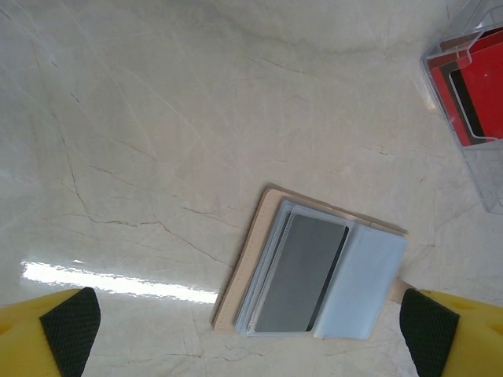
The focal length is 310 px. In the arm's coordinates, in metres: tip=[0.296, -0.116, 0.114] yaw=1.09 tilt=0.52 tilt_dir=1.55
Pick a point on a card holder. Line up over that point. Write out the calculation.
Card holder: pixel (240, 278)
Spot straight below the gripper: (170, 216)
Gap right in the image ≈ 0.042 m
Gap up in the image ≈ -0.049 m
Image right, in the arm's axes = (cos(yaw), sin(yaw)) = (cos(1.09), sin(1.09)) = (0.462, 0.887)
Image up, in the arm's axes = (-sin(yaw), cos(yaw)) = (-0.887, 0.462)
Move = gap right × image right + gap up × image up = 0.042 × (0.462, 0.887) + (-0.049) × (-0.887, 0.462) = (0.063, 0.015) m
New position = tip + move = (0.296, -0.116) + (0.063, 0.015) = (0.359, -0.101) m
Distance to move = √(0.063² + 0.015²) = 0.065 m
Lined up to begin with (within 0.02 m)? 0.065 ≥ 0.02, so no
